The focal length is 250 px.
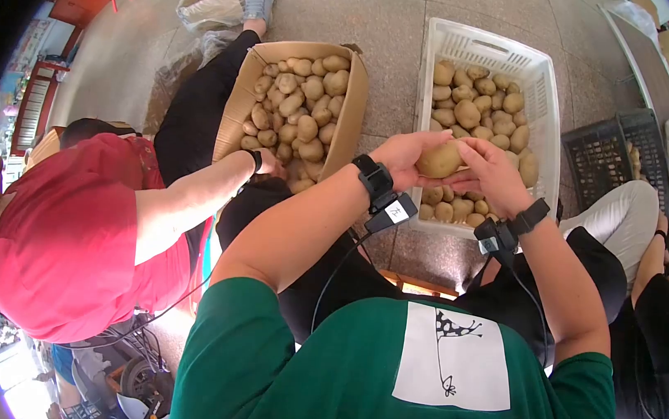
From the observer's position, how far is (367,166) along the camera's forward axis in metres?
0.30

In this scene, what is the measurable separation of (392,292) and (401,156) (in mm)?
256

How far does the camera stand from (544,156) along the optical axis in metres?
0.41

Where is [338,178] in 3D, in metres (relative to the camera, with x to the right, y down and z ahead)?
(0.004, -0.038, 0.307)

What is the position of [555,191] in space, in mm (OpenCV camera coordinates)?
(443, -48, 368)

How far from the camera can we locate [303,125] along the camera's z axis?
554mm

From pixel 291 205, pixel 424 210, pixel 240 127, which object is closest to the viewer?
pixel 291 205

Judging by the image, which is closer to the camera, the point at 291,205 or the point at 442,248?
the point at 291,205

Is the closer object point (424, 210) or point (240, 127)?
point (424, 210)

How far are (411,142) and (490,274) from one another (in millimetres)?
462

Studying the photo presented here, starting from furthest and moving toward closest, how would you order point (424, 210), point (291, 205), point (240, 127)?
point (240, 127) > point (424, 210) > point (291, 205)

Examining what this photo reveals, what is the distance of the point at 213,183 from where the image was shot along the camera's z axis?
1.334ft

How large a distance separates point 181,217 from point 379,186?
30.6 cm

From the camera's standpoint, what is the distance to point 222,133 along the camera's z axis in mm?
599

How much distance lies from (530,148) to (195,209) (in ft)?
2.34

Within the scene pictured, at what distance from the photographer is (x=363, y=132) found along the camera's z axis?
70.0cm

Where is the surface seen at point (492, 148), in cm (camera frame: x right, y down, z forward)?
(21.5, -8.9, 29.5)

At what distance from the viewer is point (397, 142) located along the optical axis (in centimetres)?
30.7

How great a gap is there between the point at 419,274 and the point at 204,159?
655 mm

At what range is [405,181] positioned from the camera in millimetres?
337

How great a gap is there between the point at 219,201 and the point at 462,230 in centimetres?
44.0

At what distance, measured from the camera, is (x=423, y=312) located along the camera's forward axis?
263 millimetres
